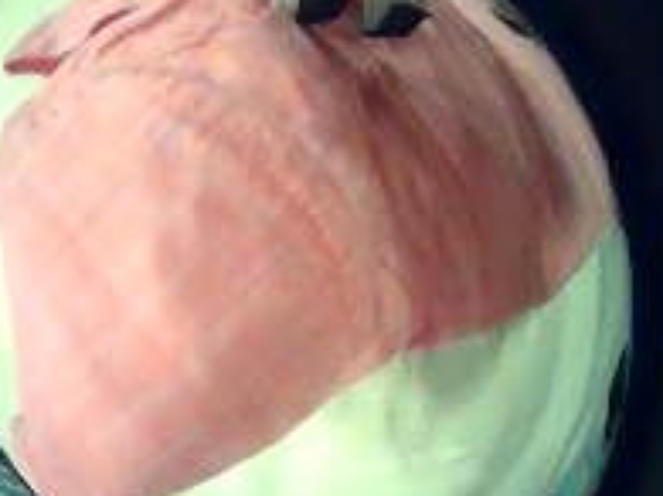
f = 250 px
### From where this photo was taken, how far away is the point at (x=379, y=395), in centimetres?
It's roughly 11.5cm from the lens.

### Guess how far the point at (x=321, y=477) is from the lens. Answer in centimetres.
I'd estimate 11.6cm.

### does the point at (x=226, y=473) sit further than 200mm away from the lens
no

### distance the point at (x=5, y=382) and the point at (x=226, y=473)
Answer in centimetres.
It comes to 21.1cm.

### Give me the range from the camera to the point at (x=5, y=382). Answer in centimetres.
The point at (x=5, y=382) sits about 6.4cm away.

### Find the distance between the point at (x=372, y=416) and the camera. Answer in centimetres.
Around 11.6cm.

